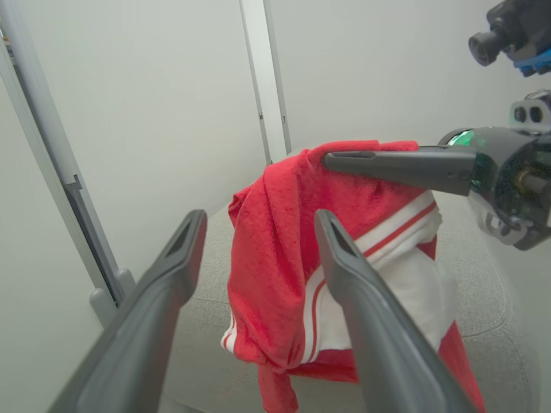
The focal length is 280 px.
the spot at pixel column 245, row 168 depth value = 1.34 m.
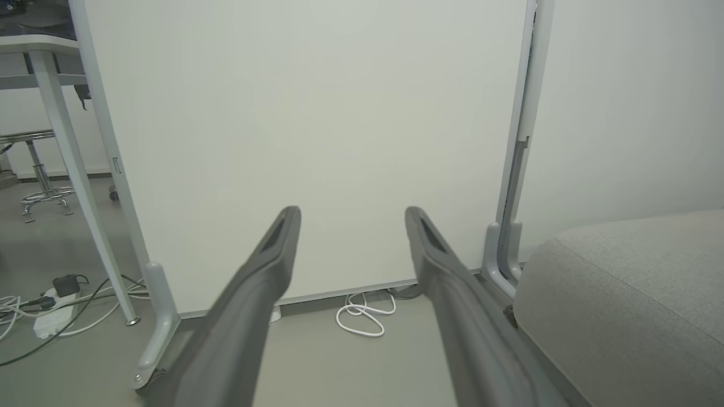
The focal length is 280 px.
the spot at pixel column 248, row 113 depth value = 0.61 m.
